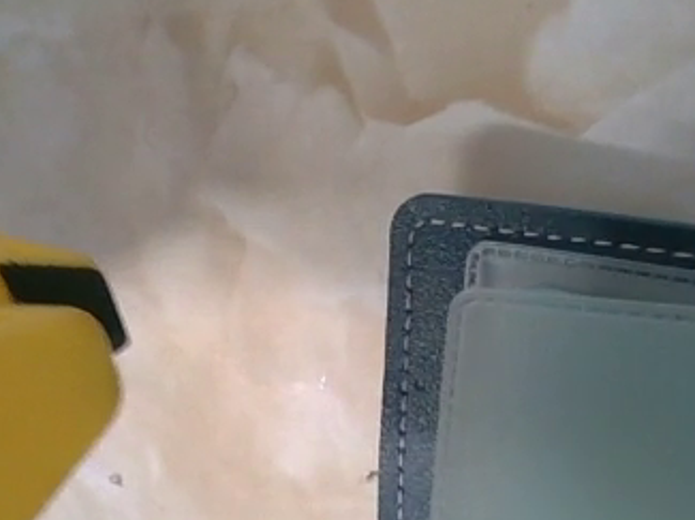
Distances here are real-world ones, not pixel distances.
Measured point to point, the spot at pixel (x=693, y=495) and the spot at pixel (x=388, y=58) are 7.3 cm apart.
The spot at pixel (x=649, y=405) appears at a camera distance of 9.9 cm.
The spot at pixel (x=45, y=394) appears at a camera distance of 10.2 cm.
